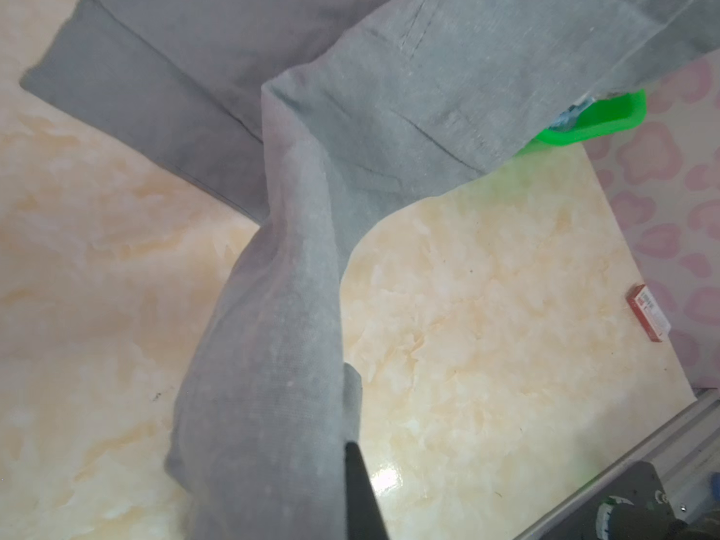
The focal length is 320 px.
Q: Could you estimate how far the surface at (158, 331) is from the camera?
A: Approx. 0.262 m
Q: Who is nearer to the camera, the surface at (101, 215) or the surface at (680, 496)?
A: The surface at (101, 215)
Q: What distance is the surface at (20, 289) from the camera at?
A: Approx. 0.234 m
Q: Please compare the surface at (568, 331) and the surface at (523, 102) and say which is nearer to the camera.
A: The surface at (523, 102)
